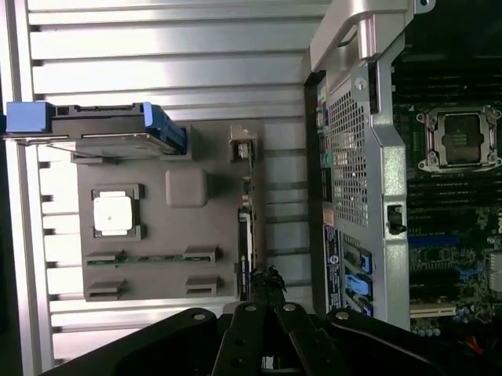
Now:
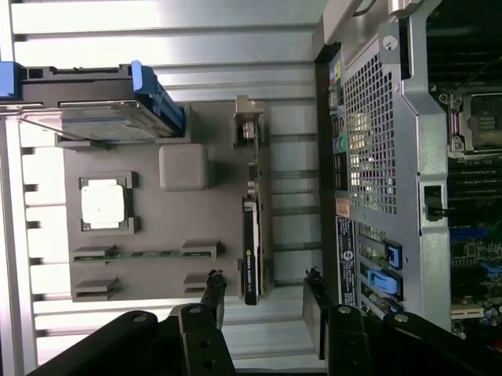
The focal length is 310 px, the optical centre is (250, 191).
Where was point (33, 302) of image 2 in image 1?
[49, 302]
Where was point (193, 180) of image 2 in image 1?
[195, 198]
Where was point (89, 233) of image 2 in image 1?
[101, 239]
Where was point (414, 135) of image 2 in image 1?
[379, 163]
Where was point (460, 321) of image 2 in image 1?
[435, 319]
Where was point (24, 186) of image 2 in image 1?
[41, 196]
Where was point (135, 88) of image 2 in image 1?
[146, 125]
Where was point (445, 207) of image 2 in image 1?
[404, 224]
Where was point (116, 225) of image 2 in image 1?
[125, 233]
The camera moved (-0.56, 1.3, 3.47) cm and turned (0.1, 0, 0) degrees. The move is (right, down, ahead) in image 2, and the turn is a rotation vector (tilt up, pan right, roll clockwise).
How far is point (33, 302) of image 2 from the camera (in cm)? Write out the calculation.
Match in image 1: (49, 302)
Lens distortion: small
Corrected for the turn = (49, 302) rotated by (-0.1, 0, 0) degrees = (49, 303)
Parallax in x = 49 - 33 = 16 px
Pixels from centre = 49 - 250 = -201 px
Depth = (focal length × move right - pixels from centre × move ahead) / parallax = (310 × (-0.56) - (-201) × 3.47) / 16 = (-173.6 - (-697.47)) / 16 = 523.87 / 16 = 32.7 cm
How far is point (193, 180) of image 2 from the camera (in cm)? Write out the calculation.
Match in image 1: (195, 198)
Lens distortion: small
Corrected for the turn = (195, 198) rotated by (-0.1, 0, 0) degrees = (195, 199)
Parallax in y = 199 - 180 = 19 px
Pixels from centre = 199 - 191 = 8 px
Depth = (focal length × move down - pixels from centre × move ahead) / parallax = (310 × 1.3 - 8 × 3.47) / 19 = (403 - 27.76) / 19 = 375.24 / 19 = 19.7 cm
